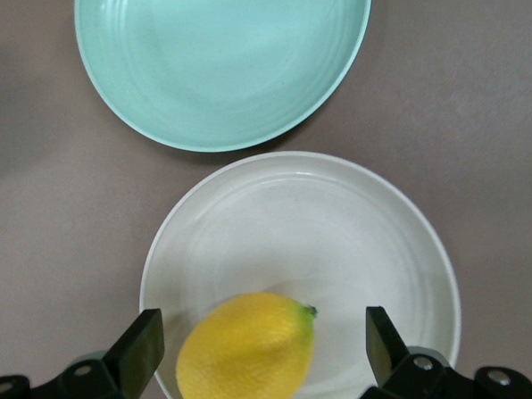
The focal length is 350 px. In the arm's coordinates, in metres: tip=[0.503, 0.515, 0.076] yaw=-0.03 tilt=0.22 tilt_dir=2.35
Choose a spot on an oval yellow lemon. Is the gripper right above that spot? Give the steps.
Oval yellow lemon: at (248, 350)
Spot straight below the gripper: (278, 291)
Gap right in the image ~ -0.011 m
Gap up in the image ~ -0.023 m
Image right, in the arm's axes = (cos(yaw), sin(yaw)) = (cos(-0.03), sin(-0.03)) = (1.000, -0.030)
Image up, in the arm's axes = (-sin(yaw), cos(yaw)) = (0.030, 1.000)
Move = gap right * image right + gap up * image up = -0.011 * (1.000, -0.030) + (-0.023) * (0.030, 1.000) = (-0.012, -0.023) m
Goal = tip + move = (0.503, 0.515) + (-0.012, -0.023) = (0.491, 0.492) m
Length of the move = sqrt((-0.012)**2 + (-0.023)**2) = 0.026 m
Lined up (within 0.02 m)? 0.026 >= 0.02, so no
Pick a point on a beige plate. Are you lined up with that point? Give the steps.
Beige plate: at (303, 221)
Spot straight below the gripper: (278, 291)
Gap right in the image ~ 0.012 m
Gap up in the image ~ 0.038 m
Image right, in the arm's axes = (cos(yaw), sin(yaw)) = (cos(-0.03), sin(-0.03)) = (1.000, -0.030)
Image up, in the arm's axes = (-sin(yaw), cos(yaw)) = (0.030, 1.000)
Move = gap right * image right + gap up * image up = 0.012 * (1.000, -0.030) + 0.038 * (0.030, 1.000) = (0.013, 0.038) m
Goal = tip + move = (0.503, 0.515) + (0.013, 0.038) = (0.516, 0.553) m
Length of the move = sqrt(0.013**2 + 0.038**2) = 0.040 m
Lined up (within 0.02 m)? 0.040 >= 0.02, so no
